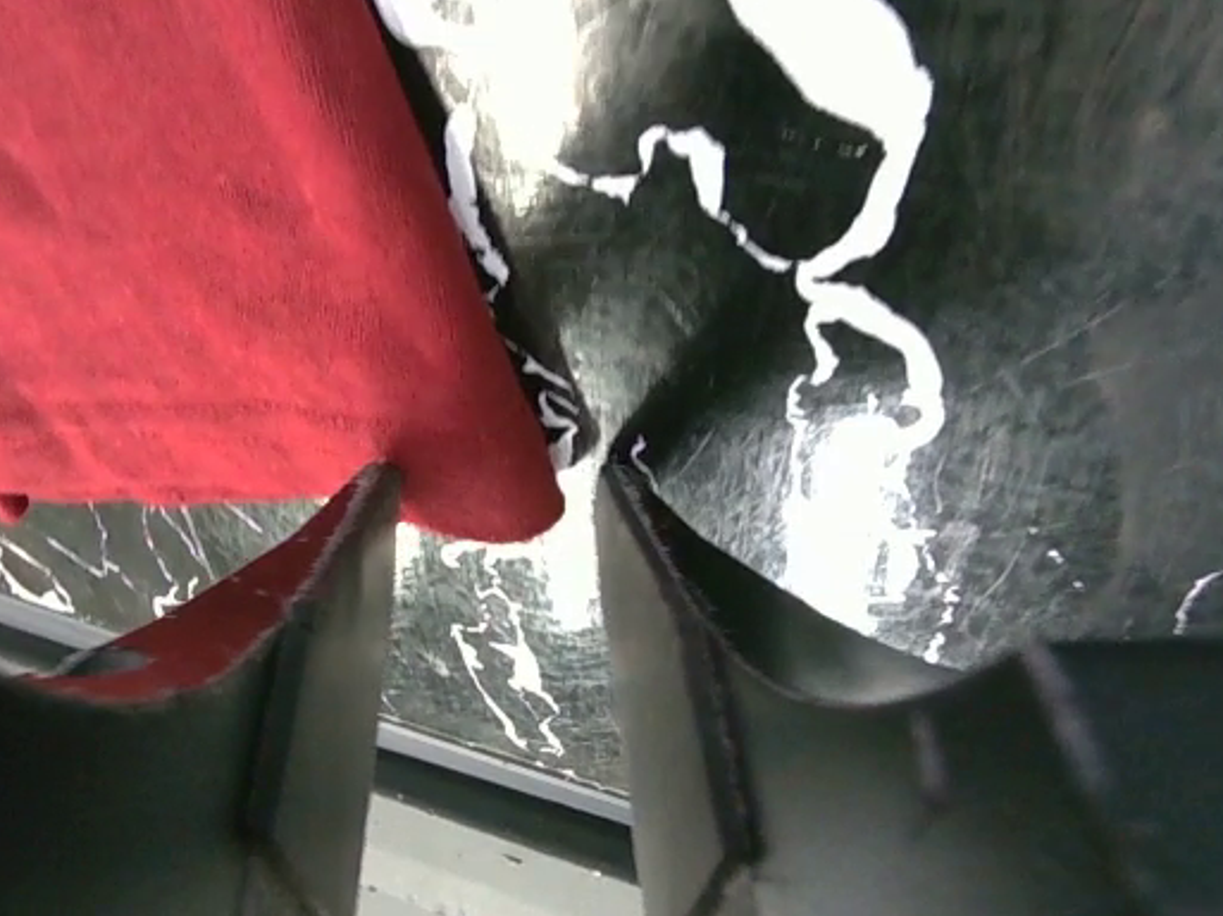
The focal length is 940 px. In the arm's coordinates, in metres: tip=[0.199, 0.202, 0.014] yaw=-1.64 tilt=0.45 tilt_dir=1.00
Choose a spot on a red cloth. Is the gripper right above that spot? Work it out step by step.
Red cloth: pixel (91, 213)
Spot straight below the gripper: (494, 482)
Gap right in the image ≈ -0.071 m
Gap up in the image ≈ 0.033 m
Image right, in the arm's axes = (cos(yaw), sin(yaw)) = (cos(-1.64), sin(-1.64)) = (-0.069, -0.998)
Image up, in the arm's axes = (-sin(yaw), cos(yaw)) = (0.998, -0.069)
Move = gap right × image right + gap up × image up = -0.071 × (-0.069, -0.998) + 0.033 × (0.998, -0.069) = (0.038, 0.069) m
Goal = tip + move = (0.199, 0.202) + (0.038, 0.069) = (0.237, 0.271) m
Distance to move = √(0.038² + 0.069²) = 0.079 m
Lined up (within 0.02 m)? 0.079 ≥ 0.02, so no
